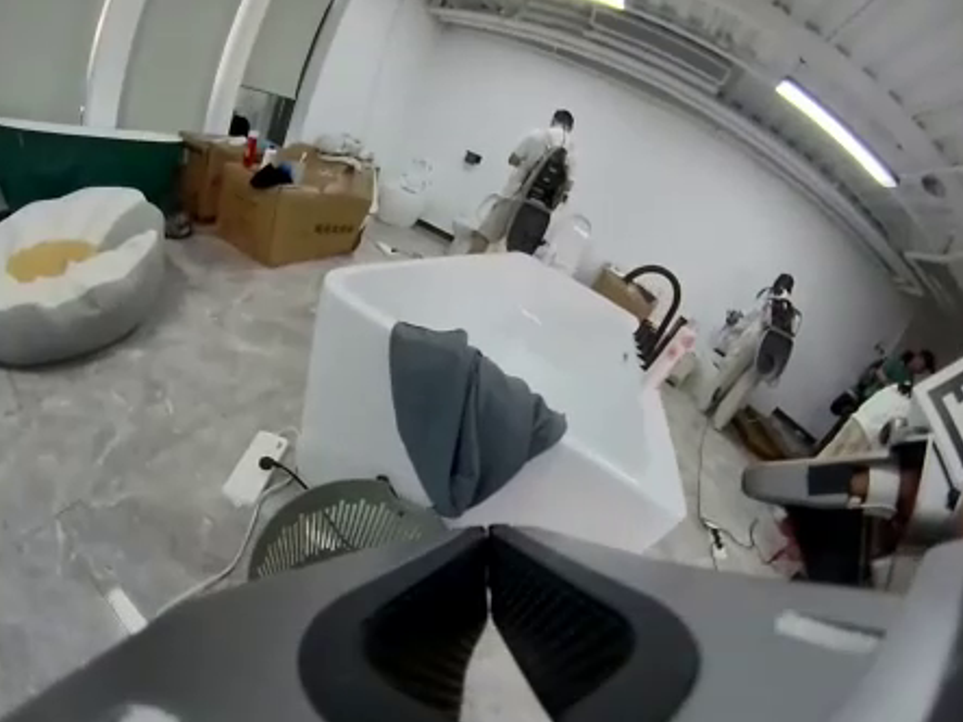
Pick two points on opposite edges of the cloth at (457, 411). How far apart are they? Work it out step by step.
True size ≈ 26.9 cm
Edge pixels: (391, 331), (511, 478)
Size in pixels = √((511 - 391)² + (478 - 331)²) = 190 px
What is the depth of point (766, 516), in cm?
170.9
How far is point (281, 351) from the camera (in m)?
1.133
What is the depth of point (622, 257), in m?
3.252
